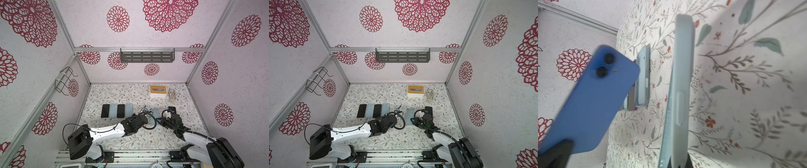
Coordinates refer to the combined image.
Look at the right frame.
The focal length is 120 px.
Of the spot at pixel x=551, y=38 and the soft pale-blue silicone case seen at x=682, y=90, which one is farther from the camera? The spot at pixel x=551, y=38.
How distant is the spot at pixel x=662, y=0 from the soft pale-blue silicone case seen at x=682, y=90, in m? Approximately 0.305 meters.
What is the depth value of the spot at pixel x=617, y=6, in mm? Approximately 654 millimeters.
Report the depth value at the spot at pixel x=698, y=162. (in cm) Approximately 15.4 centimeters.
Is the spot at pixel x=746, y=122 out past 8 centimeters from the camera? Yep.
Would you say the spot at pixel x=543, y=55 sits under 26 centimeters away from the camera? Nope.
